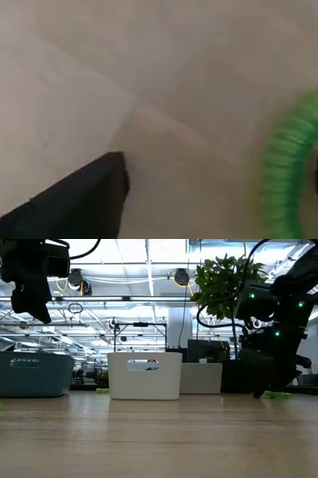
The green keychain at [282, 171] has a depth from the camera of 4 inches.
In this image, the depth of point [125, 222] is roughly 4 inches.
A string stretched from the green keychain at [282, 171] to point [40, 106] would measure 3 inches.
